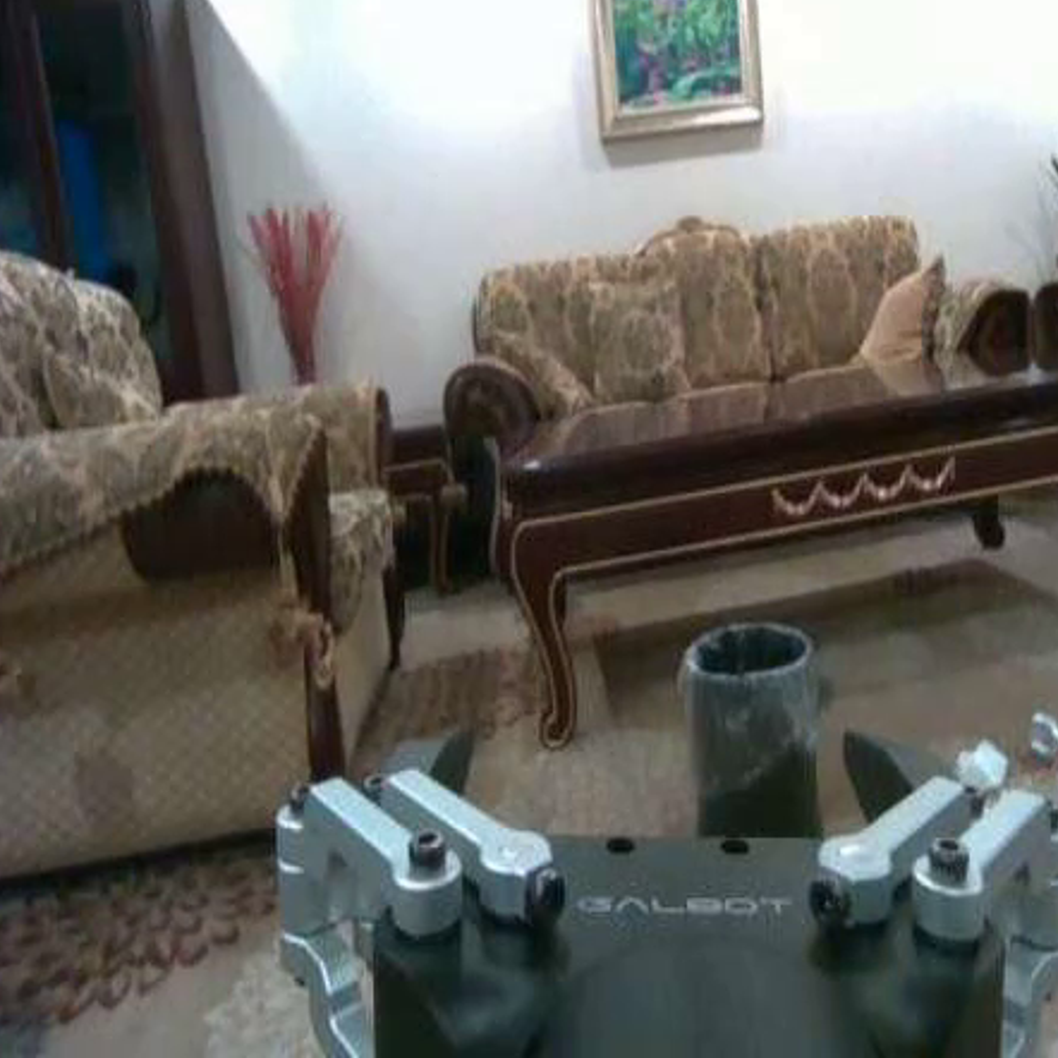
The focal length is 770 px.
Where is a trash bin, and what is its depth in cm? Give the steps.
Location: (779, 771)
Edges: (691, 731), (818, 729)
Size in the image = √((818 − 691)² + (731 − 729)²) = 127 px
Actual size ≈ 21.1 cm
Depth = focal length × actual size / size in the image = 770 × 21.1 / 127 = 127.9 cm
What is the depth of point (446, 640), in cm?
250.7
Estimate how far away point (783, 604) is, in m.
2.375
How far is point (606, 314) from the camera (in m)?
3.257
